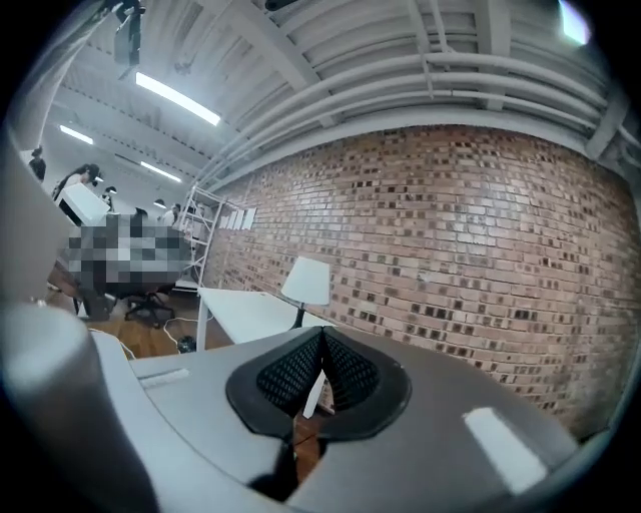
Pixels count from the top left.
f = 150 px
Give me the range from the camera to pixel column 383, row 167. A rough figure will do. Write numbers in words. one hundred one centimetres
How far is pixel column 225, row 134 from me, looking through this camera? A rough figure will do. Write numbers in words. one hundred ninety-eight centimetres
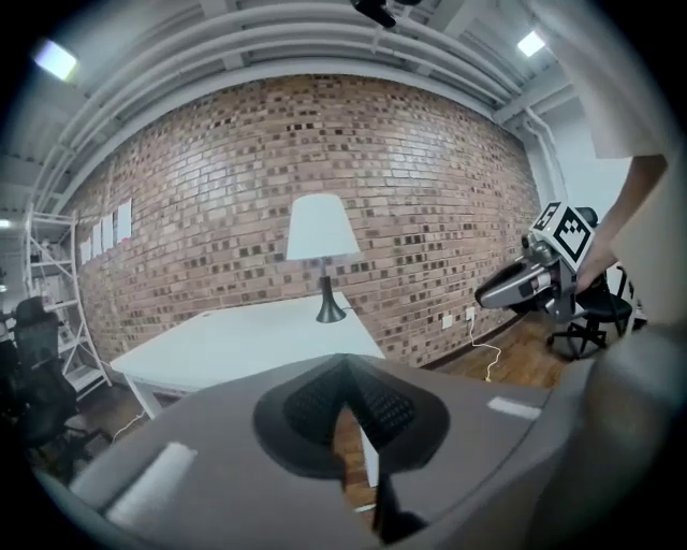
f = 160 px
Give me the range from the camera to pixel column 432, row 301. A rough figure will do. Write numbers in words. one hundred centimetres
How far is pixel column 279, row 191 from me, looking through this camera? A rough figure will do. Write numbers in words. seventy-nine centimetres
